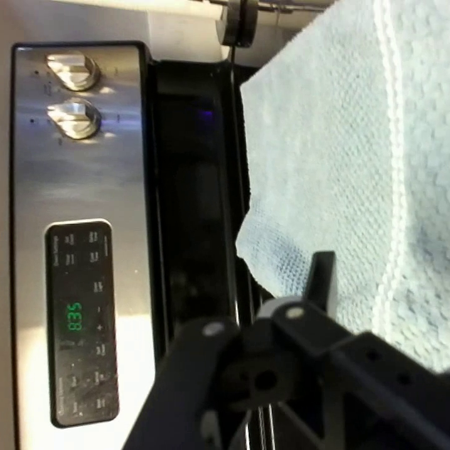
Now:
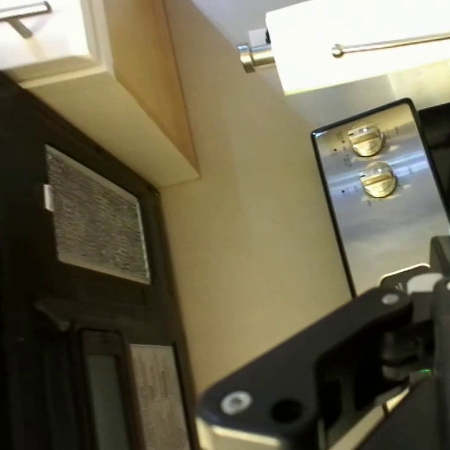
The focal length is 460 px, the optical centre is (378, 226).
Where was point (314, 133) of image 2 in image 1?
[17, 46]
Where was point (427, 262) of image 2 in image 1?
[106, 219]
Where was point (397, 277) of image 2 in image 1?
[69, 228]
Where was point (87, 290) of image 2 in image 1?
out of view
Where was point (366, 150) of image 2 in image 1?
[74, 83]
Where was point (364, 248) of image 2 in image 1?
[38, 188]
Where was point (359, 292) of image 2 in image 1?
[19, 235]
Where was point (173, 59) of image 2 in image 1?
out of view
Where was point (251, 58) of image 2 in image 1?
out of view
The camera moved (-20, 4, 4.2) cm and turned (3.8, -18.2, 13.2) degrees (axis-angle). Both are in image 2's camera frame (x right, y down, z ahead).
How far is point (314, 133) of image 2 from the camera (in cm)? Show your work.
Match in image 1: (17, 46)
Lens distortion: small
With the camera's turn undone = (17, 46) rotated by (-3.8, 18.2, -13.2) degrees = (193, 163)
Shift in x = 193 − 314 = -121 px
Pixels from centre = 193 − 378 = -185 px
Depth = (focal length × move right − pixels from centre × move ahead) ÷ shift = (460 × (-20) − (-185) × 4.2) ÷ (-121) = (-9200 − (-777)) ÷ (-121) = -8423 ÷ (-121) = 69.6 cm
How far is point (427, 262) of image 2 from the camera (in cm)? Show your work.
Match in image 1: (106, 219)
Lens distortion: small
With the camera's turn undone = (106, 219) rotated by (-3.8, 18.2, -13.2) degrees = (283, 288)
Shift in x = 283 − 427 = -144 px
Pixels from centre = 283 − 378 = -95 px
Depth = (focal length × move right − pixels from centre × move ahead) ÷ shift = (460 × (-20) − (-95) × 4.2) ÷ (-144) = (-9200 − (-399)) ÷ (-144) = -8801 ÷ (-144) = 61.1 cm
